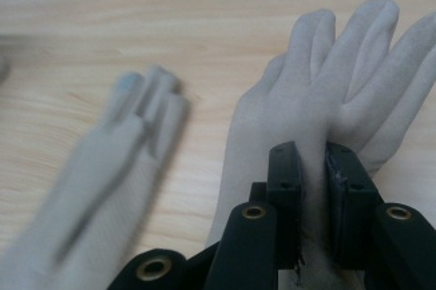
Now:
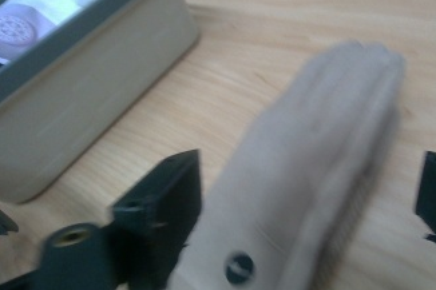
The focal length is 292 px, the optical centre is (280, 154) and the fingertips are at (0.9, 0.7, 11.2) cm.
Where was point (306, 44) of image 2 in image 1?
[117, 57]
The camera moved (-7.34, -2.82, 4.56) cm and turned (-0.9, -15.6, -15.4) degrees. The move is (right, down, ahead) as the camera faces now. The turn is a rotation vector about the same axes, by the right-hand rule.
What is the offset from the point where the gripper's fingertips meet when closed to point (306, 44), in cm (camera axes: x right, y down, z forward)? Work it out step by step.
Match in image 1: (117, 57)
Lens distortion: small
Corrected for the turn = (117, 57) rotated by (0.9, 15.6, 15.4) degrees = (236, 35)
Disparity in x = 236 − 306 = -70 px
Pixels from centre = 236 − 280 = -44 px
Depth = (focal length × move right − pixels from centre × move ahead) ÷ disparity = (292 × (-7.34) − (-44) × 4.56) ÷ (-70) = (-2143.28 − (-200.64)) ÷ (-70) = -1942.64 ÷ (-70) = 27.8 cm
Right of the camera = (x − centre x) × depth ÷ focal length = (306 − 280) × 27.8 ÷ 292 = 2.5 cm
Down from the camera = (y − centre y) × depth ÷ focal length = (44 − 154) × 27.8 ÷ 292 = -10.5 cm
Offset = (right, down, depth) − fingertips = (2.5, -10.5, 27.8) − (0.9, 0.7, 11.2) = (1.6, -11.2, 16.6) cm
Between the fingers? no
